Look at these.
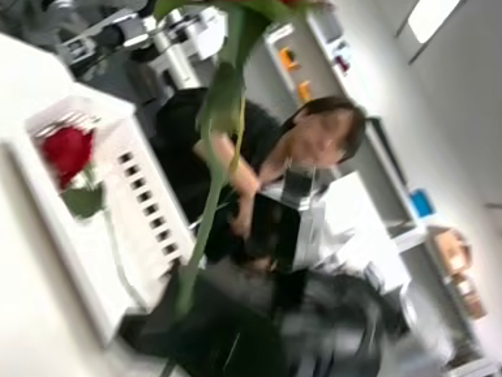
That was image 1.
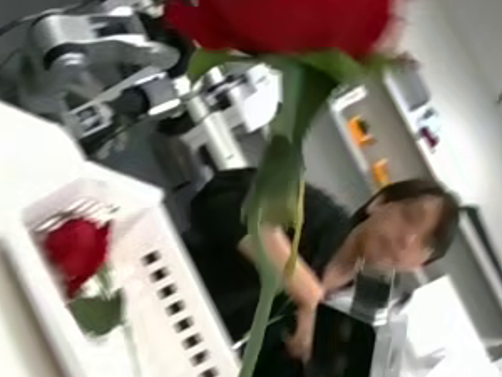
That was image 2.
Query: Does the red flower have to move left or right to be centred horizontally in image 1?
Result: right
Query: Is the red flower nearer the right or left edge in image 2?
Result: left
